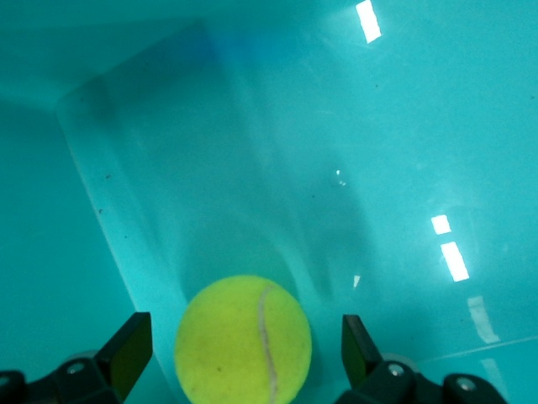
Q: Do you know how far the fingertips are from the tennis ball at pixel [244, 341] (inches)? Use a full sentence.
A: The separation between the fingertips and the tennis ball at pixel [244, 341] measures 1.0 inches.
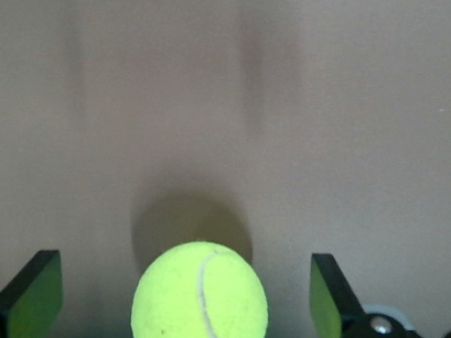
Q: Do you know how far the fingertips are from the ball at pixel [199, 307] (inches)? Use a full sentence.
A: The separation between the fingertips and the ball at pixel [199, 307] measures 1.1 inches.
